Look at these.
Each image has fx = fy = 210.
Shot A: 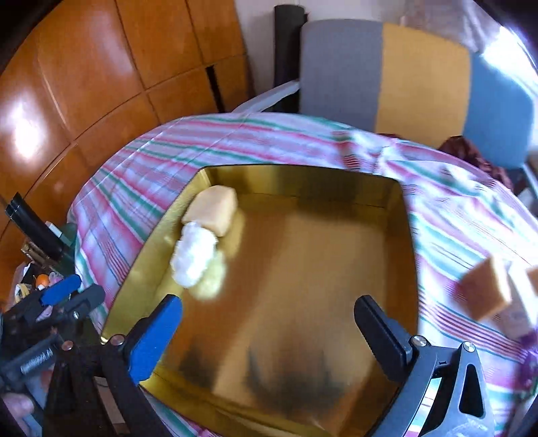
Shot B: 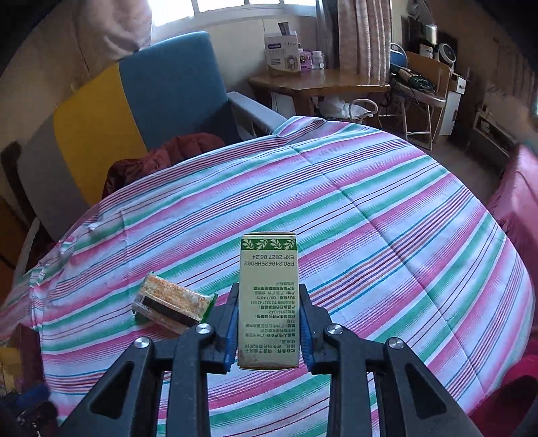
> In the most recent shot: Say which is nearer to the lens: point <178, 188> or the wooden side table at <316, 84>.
point <178, 188>
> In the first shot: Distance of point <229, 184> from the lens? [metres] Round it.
approximately 0.30 metres
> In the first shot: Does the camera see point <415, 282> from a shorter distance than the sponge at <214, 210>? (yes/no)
yes
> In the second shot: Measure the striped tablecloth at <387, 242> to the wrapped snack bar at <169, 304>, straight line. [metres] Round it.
approximately 0.26 metres
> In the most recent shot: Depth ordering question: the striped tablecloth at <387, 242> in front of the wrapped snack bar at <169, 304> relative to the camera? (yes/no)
no
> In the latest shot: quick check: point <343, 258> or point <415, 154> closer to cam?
point <343, 258>
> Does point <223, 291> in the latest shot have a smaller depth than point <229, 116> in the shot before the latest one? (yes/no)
yes
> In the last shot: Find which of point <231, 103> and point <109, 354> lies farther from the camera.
point <231, 103>
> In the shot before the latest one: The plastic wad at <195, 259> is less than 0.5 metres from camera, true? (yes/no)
yes
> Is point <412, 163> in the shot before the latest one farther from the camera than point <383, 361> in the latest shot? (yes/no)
yes
